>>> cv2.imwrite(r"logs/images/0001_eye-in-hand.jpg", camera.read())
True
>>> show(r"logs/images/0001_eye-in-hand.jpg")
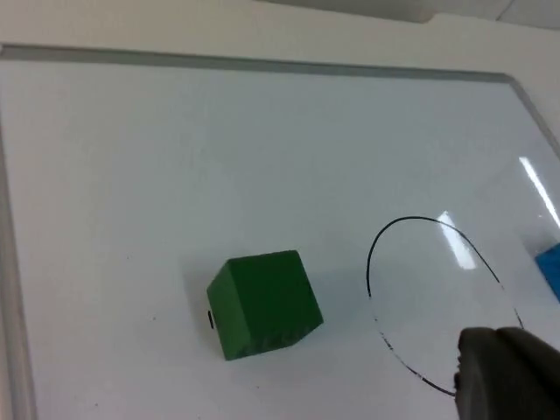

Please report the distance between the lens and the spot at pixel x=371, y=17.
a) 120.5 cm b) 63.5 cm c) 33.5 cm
b
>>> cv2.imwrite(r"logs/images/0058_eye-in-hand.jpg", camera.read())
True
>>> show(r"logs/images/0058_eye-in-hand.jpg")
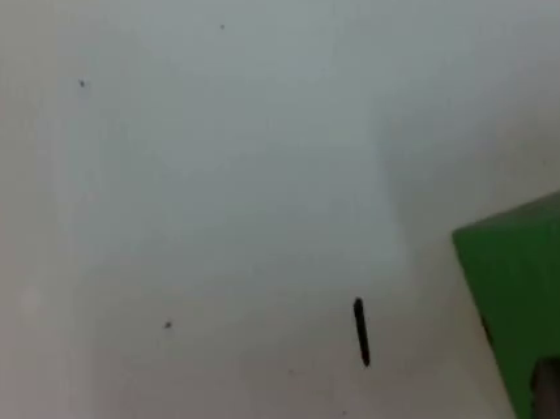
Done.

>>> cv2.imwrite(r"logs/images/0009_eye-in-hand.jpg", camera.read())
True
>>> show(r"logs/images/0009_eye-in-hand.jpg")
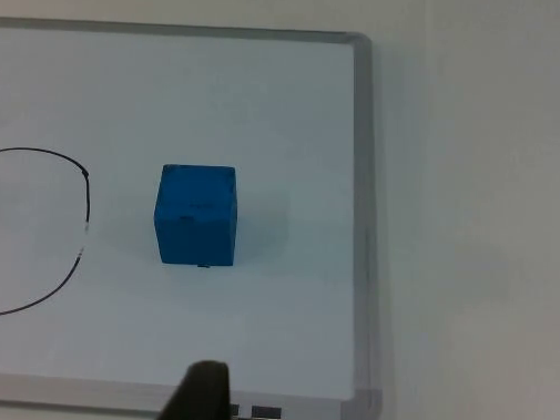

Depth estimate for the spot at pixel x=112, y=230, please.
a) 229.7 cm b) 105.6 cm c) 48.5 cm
c
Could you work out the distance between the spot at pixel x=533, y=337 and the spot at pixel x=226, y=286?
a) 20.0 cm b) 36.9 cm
a
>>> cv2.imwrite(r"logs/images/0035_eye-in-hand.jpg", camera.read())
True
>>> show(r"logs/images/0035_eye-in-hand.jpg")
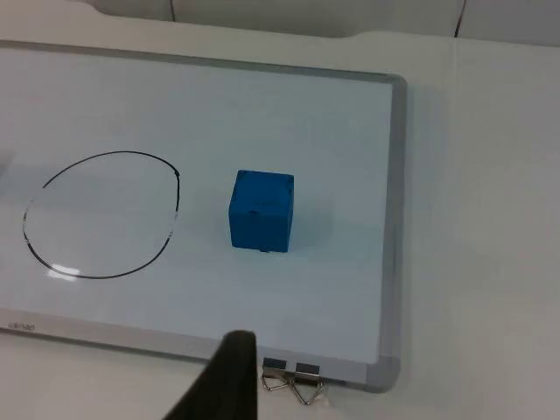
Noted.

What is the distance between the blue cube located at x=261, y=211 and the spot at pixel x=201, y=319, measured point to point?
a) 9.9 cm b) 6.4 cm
a
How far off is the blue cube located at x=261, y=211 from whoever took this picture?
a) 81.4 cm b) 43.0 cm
b
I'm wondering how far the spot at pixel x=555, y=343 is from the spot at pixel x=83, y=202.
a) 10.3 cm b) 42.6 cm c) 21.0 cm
b
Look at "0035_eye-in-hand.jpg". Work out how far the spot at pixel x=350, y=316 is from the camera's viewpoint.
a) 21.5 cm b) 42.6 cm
b
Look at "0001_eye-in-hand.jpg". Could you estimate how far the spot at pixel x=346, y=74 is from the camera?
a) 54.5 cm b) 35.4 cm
a
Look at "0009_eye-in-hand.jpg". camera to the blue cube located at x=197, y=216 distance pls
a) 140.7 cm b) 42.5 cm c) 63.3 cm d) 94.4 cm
b
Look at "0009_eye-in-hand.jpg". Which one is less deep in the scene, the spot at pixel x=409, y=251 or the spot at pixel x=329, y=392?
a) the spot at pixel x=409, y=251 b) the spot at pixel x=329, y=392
b
